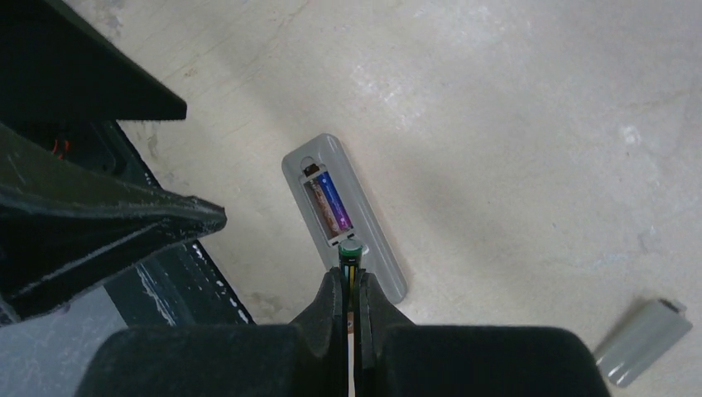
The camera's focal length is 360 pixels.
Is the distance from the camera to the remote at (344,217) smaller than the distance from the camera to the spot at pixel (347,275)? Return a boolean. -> false
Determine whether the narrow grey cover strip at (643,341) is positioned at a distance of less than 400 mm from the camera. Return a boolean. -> true
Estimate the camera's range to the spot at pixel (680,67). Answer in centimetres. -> About 20.7 cm.
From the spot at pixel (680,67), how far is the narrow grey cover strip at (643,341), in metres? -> About 0.161 m apart.
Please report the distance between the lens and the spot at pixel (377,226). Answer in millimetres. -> The spot at pixel (377,226) sits about 253 mm away.
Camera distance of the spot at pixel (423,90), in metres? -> It's 0.253 m away.
